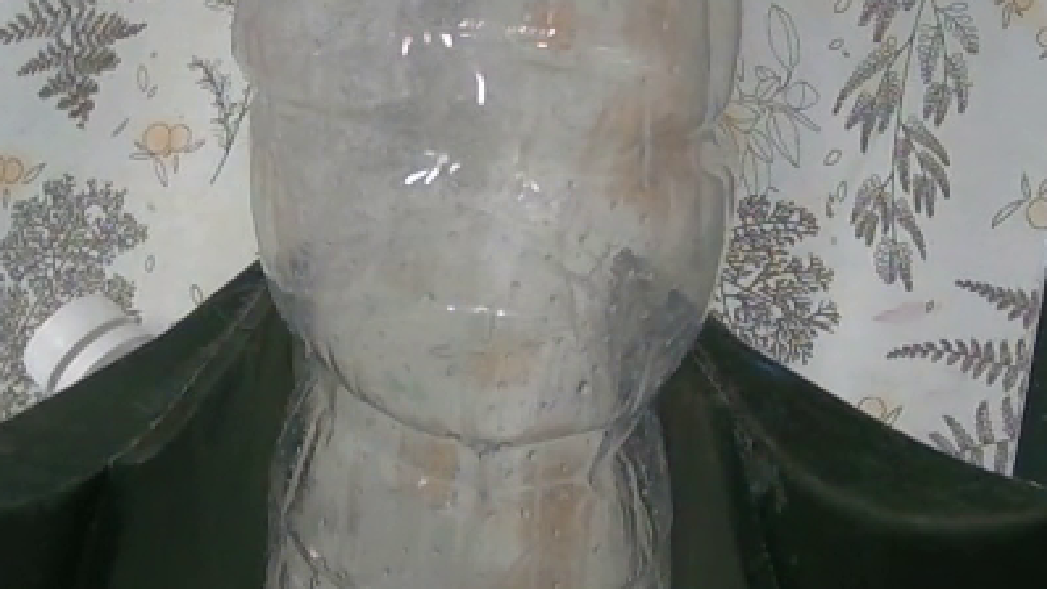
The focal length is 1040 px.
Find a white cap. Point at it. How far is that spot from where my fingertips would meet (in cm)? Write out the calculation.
Where the fingertips would meet: pixel (461, 279), depth ≈ 14.9 cm
White cap: pixel (85, 335), depth ≈ 27.8 cm
Forward = object depth − fingertip depth = 27.8 − 14.9 = 12.9 cm
Right of the fingertips ≈ -10.3 cm
Down from the fingertips ≈ 3.1 cm
Distance = √(forward² + right² + down²) = √(12.9² + (-10.3)² + 3.1²) = 16.8 cm
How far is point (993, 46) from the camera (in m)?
0.298
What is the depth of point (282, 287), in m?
0.121
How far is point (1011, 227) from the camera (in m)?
0.287
